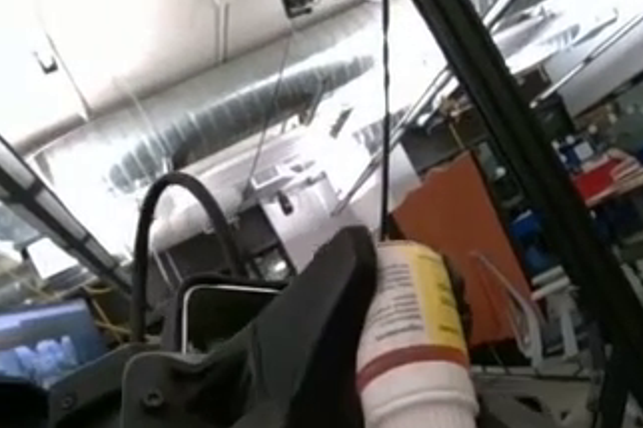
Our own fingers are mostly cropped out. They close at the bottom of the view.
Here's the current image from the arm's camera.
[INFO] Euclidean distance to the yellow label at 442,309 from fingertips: 2 centimeters.
